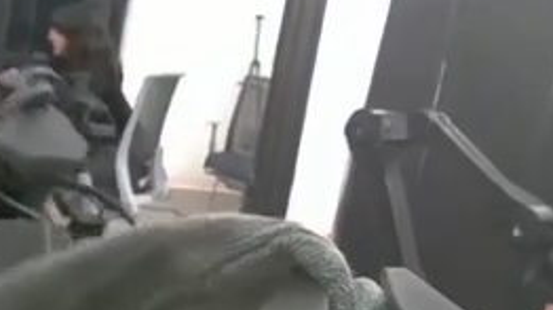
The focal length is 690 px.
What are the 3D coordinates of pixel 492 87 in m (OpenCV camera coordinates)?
(0.811, -0.252, 2.551)

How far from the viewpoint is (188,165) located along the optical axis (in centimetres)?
441.8

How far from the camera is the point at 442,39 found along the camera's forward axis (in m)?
2.83

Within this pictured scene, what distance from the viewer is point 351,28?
155.01 inches

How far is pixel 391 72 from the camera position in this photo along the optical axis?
10.200 feet

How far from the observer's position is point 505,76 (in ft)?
8.21

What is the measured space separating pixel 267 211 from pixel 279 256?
0.63 m

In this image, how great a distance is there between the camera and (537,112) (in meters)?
2.36

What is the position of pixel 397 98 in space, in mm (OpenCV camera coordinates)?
(542, -252, 3046)

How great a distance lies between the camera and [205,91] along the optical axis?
4.41 metres

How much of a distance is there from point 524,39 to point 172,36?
2.51m

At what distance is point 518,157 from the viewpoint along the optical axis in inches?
95.38

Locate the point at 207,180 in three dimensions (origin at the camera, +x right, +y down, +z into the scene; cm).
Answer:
(-43.9, 16.6, 442.8)

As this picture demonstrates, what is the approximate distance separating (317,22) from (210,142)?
12.266ft

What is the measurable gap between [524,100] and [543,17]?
0.952ft

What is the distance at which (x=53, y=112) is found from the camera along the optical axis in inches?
17.61
